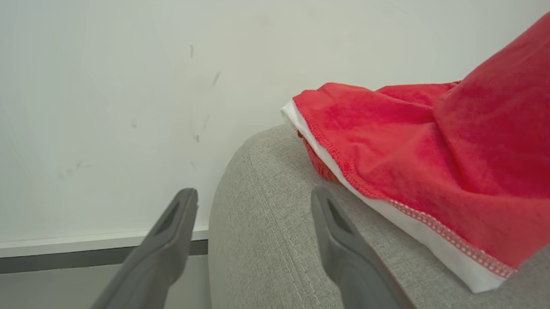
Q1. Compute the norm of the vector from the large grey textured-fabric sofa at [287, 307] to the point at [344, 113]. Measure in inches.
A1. About 5.1in.

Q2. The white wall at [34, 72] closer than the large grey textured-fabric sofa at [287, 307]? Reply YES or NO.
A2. NO.

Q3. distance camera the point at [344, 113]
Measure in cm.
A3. About 20.3cm.

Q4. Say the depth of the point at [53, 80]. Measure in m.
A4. About 0.360m.

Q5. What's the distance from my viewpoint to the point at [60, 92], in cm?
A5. About 36.7cm.

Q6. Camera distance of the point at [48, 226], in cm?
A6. About 43.6cm.

